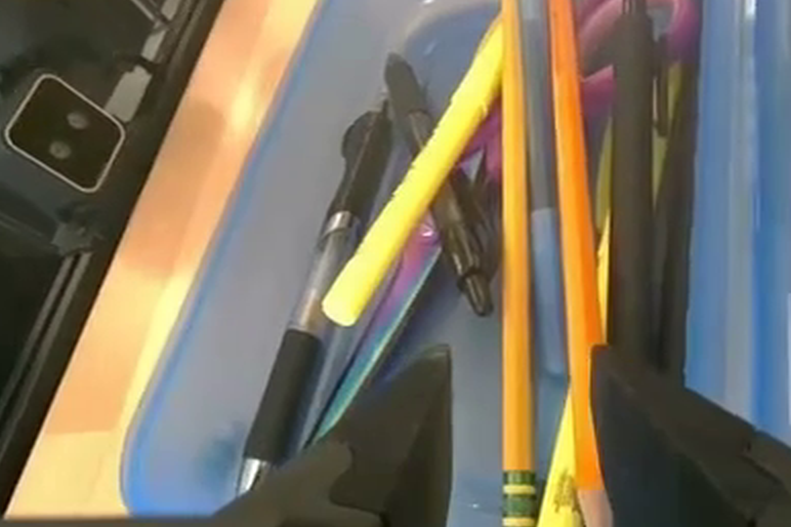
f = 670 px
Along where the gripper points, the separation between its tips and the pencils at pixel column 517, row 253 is 5.2 centimetres.
